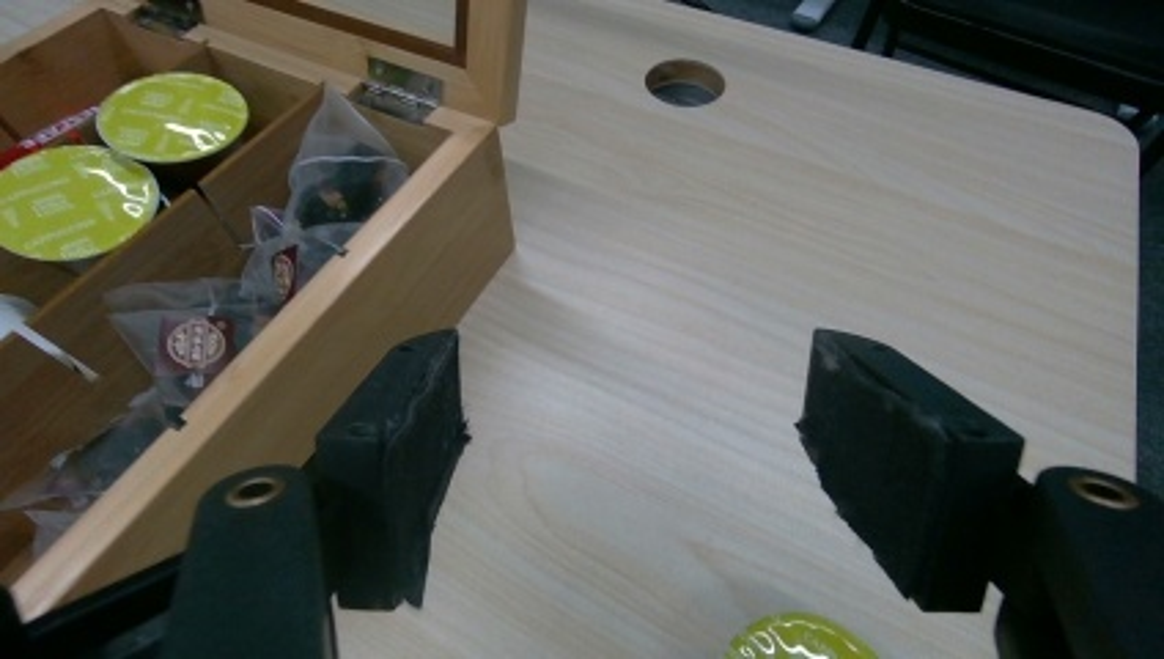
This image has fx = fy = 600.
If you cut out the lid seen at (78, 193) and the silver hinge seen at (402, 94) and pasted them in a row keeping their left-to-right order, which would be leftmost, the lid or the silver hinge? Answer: the lid
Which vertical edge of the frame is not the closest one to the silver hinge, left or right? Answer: right
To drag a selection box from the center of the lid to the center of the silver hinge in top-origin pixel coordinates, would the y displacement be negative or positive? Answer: negative
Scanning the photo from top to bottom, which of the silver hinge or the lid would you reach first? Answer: the silver hinge
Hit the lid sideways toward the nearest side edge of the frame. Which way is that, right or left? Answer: left
